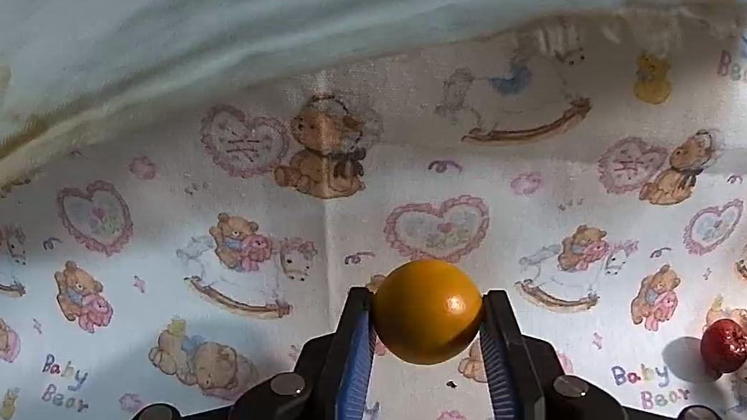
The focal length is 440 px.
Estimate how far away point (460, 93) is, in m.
0.12
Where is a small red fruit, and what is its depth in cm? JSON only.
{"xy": [722, 341], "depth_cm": 16.3}
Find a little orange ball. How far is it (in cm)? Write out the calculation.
Position in the image: (426, 309)
Edges: (372, 312), (481, 312)
Apparent span = 481 - 372 = 109 px
True span ≈ 2.8 cm
Distance = focal length * true span / apparent span = 440 * 2.8 / 109 = 11.3 cm
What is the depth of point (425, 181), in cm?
14.2
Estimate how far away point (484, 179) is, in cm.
14.4
